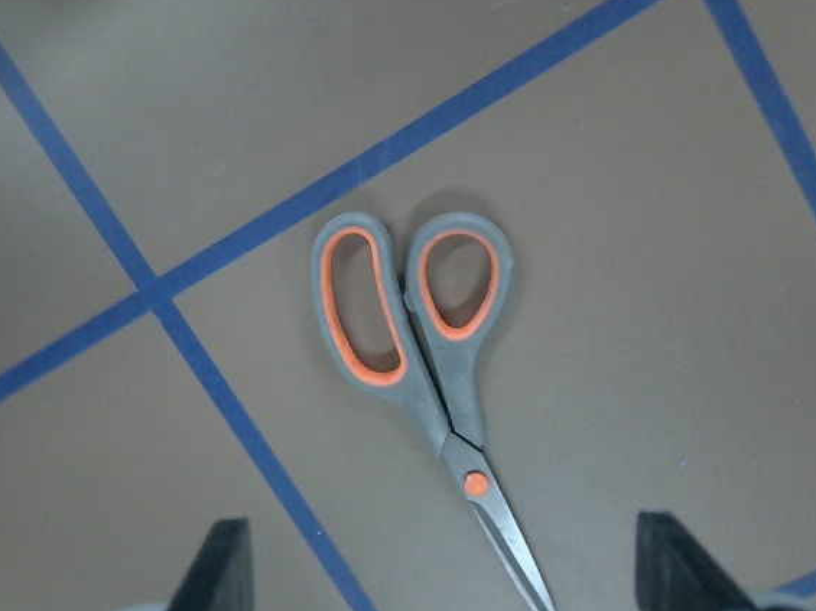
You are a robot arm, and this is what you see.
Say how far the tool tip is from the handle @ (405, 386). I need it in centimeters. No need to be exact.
9cm.
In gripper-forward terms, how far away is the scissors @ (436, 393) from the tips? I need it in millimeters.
88mm.
